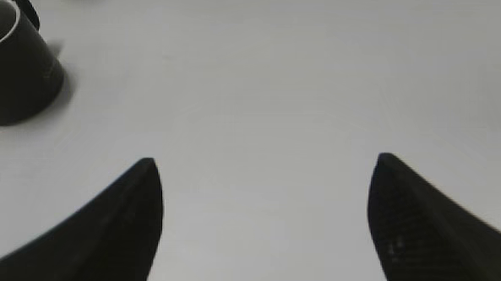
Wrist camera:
How far must I translate sideways so my jaws align with the black mug in cm? Return JSON. Use signs: + is right.
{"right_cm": -20.8}
What is the forward (approach-axis) distance from the jaw tips to the black mug in cm? Return JSON.
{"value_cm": 25.8}
